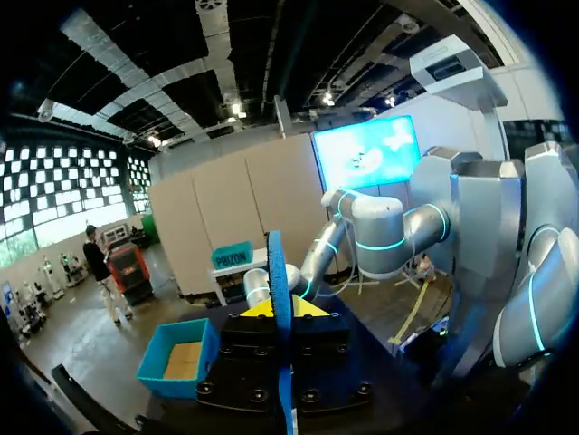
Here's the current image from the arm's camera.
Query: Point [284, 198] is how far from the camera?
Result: 2.22 m
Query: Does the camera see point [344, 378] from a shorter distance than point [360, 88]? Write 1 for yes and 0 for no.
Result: 1
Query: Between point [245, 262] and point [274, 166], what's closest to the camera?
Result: point [245, 262]
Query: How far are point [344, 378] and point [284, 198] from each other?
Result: 2.19 m
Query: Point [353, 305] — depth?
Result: 1.81 m
